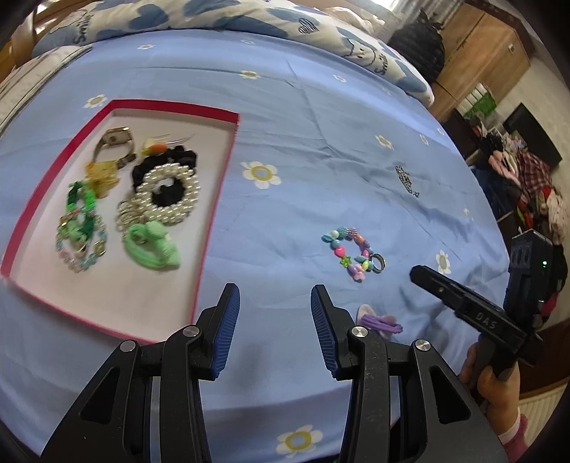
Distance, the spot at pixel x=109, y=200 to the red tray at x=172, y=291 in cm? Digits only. 12.0
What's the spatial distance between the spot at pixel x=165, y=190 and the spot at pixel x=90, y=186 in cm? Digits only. 9.1
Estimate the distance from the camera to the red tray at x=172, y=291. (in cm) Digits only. 16.3
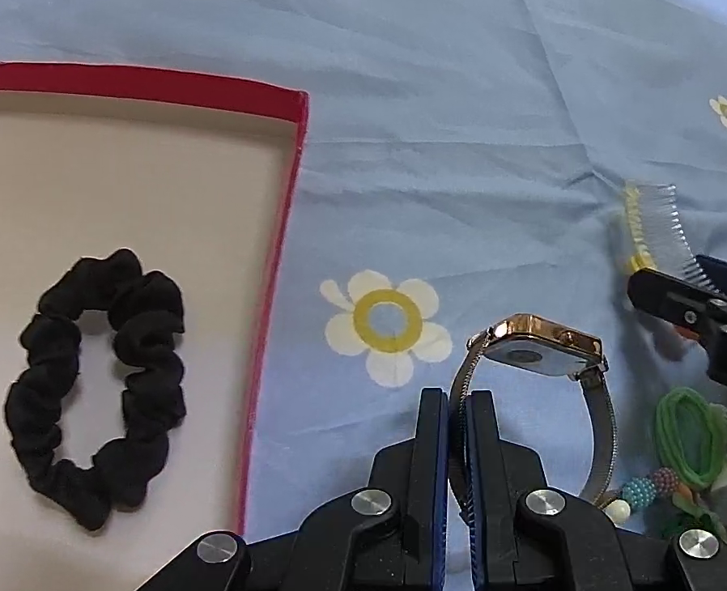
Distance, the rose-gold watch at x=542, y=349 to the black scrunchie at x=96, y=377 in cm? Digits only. 14.7
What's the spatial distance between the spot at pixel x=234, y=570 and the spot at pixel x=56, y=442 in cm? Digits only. 9.5
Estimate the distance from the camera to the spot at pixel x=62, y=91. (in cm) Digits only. 19.4
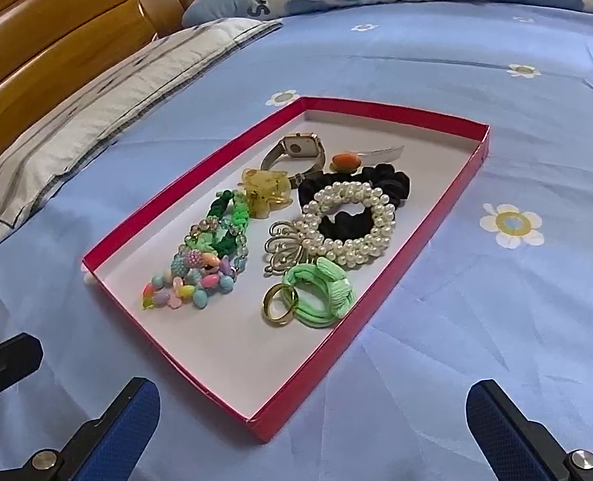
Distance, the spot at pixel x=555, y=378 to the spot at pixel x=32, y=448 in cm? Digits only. 33.1
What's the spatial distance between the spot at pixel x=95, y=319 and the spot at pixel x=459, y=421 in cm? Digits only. 25.2
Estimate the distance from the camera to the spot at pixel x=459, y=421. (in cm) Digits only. 14.3
